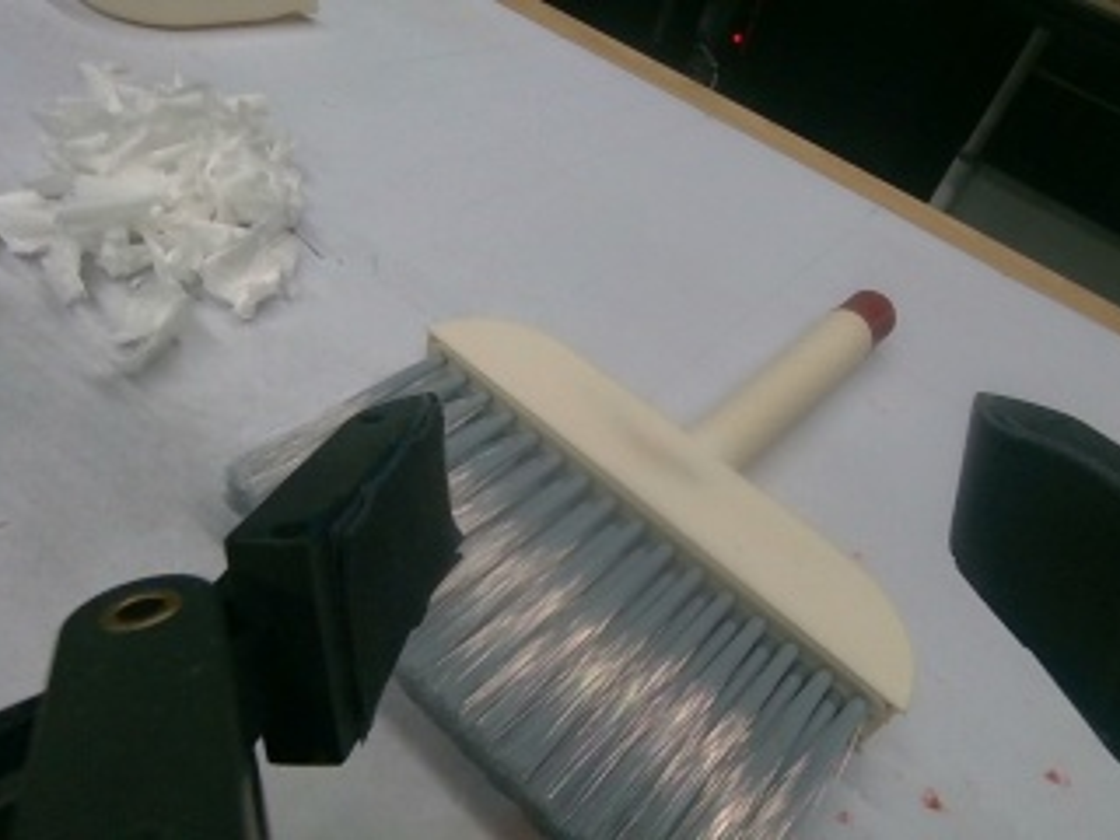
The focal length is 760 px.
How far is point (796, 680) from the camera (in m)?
0.178
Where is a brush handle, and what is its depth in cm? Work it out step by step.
Position in the image: (785, 390)
Endpoints: (777, 353), (818, 401)
Apparent size = sqrt((818 - 777)^2 + (401 - 353)^2) = 63 px
Real size: about 2.3 cm
Distance = focal length * real size / apparent size = 760 * 2.3 / 63 = 27.7 cm
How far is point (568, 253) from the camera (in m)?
0.312
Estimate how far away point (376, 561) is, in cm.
7.4
